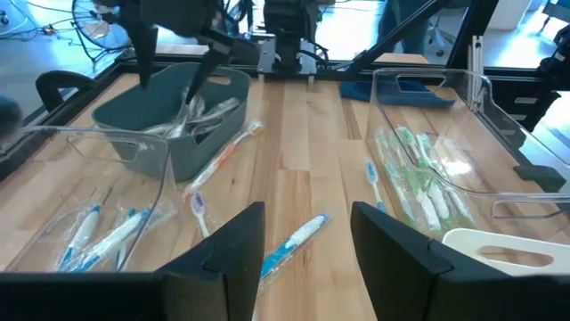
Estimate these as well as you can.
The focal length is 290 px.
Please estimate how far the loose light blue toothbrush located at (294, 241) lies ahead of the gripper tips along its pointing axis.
Moving straight along its axis, the tool tip reaches the level of the loose light blue toothbrush located at (294, 241) after 168mm.
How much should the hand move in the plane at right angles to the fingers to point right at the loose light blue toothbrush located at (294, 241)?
To line the gripper up with the loose light blue toothbrush located at (294, 241), it should move 3mm left and 130mm down.
